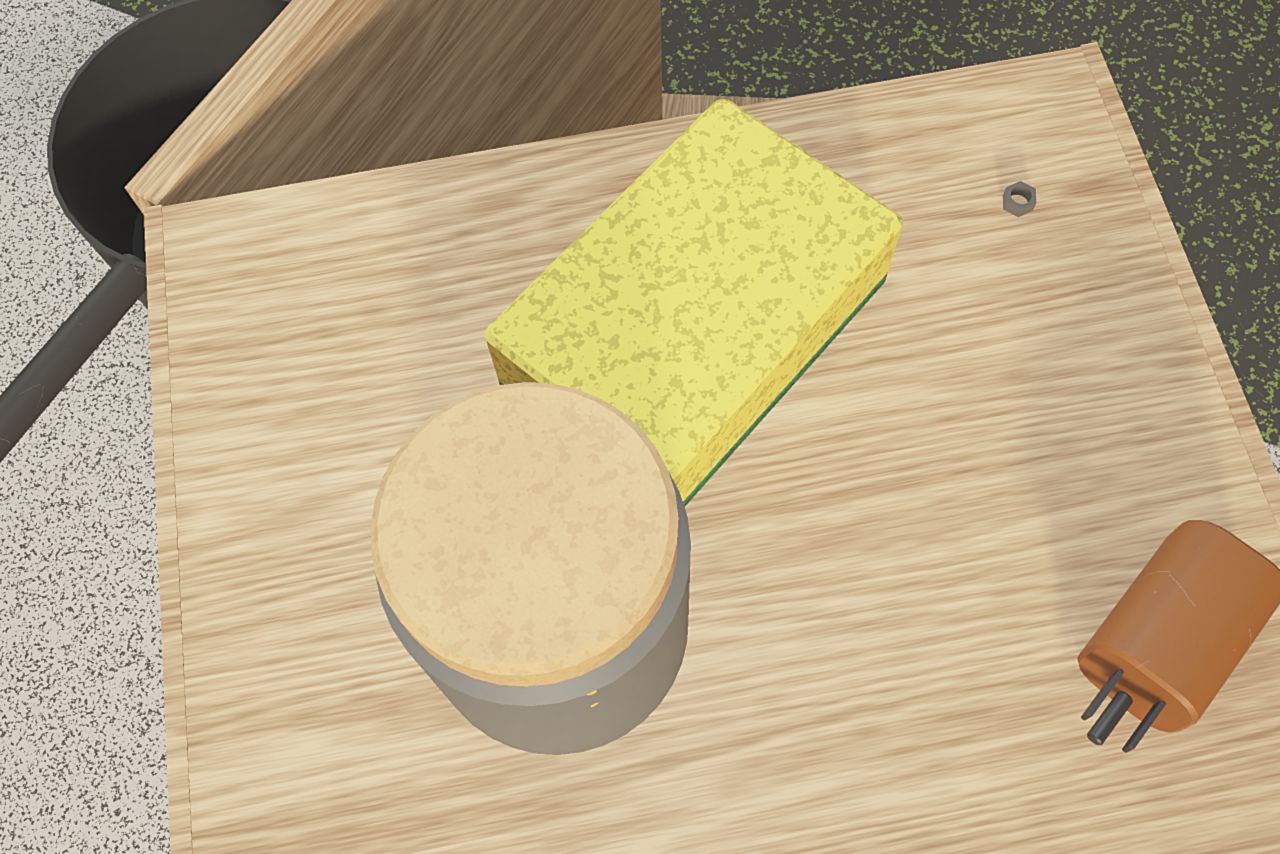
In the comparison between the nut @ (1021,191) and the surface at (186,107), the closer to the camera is the nut @ (1021,191).
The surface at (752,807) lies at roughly 346 millimeters from the camera.
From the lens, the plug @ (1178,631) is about 329 millimeters away.
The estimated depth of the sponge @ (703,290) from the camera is 368 millimeters.
